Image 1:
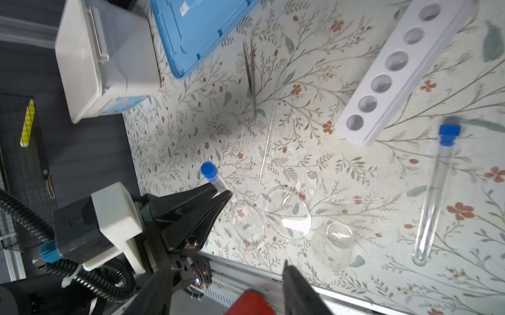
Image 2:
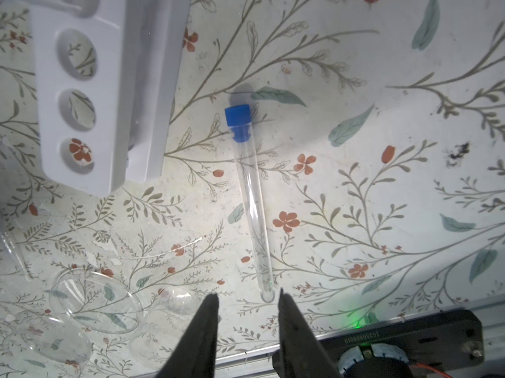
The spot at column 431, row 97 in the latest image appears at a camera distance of 0.128 m.
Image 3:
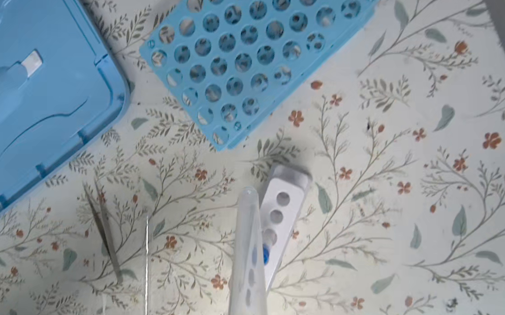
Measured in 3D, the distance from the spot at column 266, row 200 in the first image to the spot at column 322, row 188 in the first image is 0.112 m.
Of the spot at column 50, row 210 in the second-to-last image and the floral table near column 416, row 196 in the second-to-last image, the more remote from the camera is the spot at column 50, row 210 in the second-to-last image.
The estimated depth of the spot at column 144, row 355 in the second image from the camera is 0.259 m.
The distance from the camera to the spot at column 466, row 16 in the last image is 0.311 m.
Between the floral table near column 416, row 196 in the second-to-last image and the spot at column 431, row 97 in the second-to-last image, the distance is 0.063 m.
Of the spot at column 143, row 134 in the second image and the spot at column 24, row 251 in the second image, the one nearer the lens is the spot at column 143, row 134 in the second image.
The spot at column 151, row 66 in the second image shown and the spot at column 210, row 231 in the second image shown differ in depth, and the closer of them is the spot at column 151, row 66 in the second image shown.
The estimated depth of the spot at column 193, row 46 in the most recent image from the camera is 0.298 m.
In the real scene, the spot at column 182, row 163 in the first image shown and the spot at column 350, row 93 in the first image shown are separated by 0.430 m, point to point.
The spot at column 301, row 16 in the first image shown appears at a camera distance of 0.316 m.
